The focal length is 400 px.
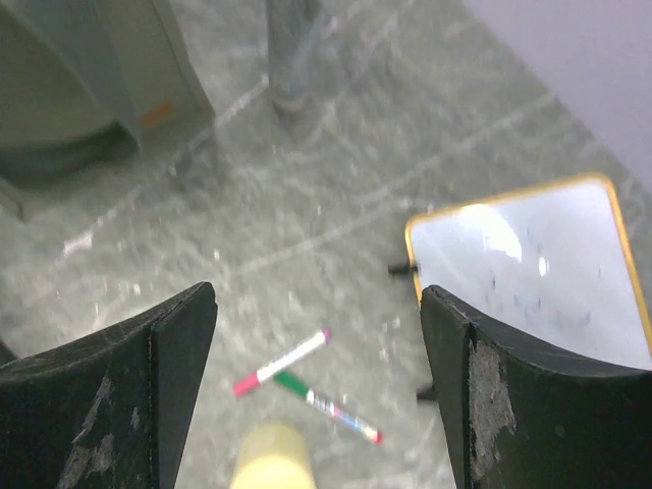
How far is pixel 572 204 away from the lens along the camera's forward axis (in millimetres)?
397

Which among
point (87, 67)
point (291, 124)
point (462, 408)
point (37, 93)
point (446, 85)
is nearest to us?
point (462, 408)

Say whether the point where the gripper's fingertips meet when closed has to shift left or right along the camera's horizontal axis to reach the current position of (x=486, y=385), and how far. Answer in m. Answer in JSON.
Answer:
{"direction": "right", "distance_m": 0.038}

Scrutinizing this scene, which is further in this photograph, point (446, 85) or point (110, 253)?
point (446, 85)

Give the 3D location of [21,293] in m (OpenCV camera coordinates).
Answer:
(-0.339, 0.057, 0.431)

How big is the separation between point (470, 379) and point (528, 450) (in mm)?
27

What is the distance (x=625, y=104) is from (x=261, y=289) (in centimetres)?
50.1

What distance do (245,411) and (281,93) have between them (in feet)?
1.189

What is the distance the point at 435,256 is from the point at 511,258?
0.080 meters

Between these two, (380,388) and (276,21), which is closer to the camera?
(276,21)

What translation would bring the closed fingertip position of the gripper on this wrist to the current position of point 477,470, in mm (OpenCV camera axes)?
(37, 38, -55)

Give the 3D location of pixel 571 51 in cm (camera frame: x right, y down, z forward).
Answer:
(29.6, -23.7, 49.5)

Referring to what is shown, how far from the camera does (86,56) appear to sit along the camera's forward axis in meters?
0.247

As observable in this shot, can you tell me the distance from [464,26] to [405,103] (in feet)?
0.483

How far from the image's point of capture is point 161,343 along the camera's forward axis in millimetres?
96

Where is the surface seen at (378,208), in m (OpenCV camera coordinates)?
(0.056, -0.041, 0.499)

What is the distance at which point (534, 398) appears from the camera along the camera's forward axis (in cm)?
7.0

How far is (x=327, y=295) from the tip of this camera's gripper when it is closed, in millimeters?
329

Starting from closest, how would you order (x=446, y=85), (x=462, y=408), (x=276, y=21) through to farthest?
(x=462, y=408) < (x=276, y=21) < (x=446, y=85)

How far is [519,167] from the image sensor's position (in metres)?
0.533

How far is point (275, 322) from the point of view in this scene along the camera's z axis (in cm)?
46.3

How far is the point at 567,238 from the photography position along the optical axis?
15.69 inches

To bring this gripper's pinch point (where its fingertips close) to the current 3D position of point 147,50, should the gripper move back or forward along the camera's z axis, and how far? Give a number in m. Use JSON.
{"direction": "forward", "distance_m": 0.181}

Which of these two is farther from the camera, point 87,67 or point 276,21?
point 276,21

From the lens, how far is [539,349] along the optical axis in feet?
0.277

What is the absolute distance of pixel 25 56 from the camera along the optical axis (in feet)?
0.776

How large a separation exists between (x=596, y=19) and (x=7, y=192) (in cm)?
66.7
